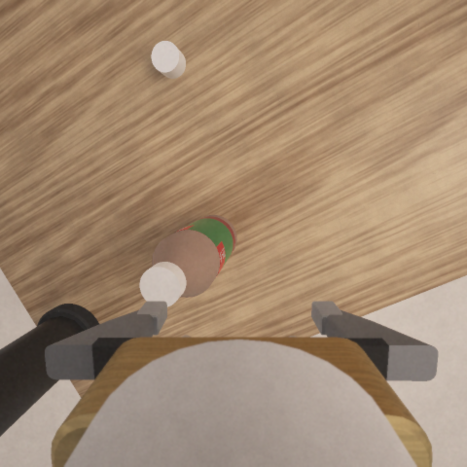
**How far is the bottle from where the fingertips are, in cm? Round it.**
10 centimeters

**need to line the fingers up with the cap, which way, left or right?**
left

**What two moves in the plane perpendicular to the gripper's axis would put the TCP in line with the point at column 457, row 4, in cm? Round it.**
right: 21 centimeters / up: 23 centimeters

